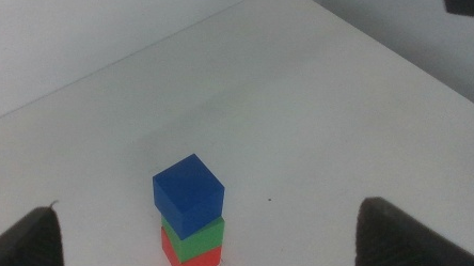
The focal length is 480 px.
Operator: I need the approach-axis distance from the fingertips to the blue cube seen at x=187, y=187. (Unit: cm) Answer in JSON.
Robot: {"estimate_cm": 29.4}
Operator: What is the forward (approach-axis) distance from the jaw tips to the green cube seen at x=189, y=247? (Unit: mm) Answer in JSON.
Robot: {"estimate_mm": 306}
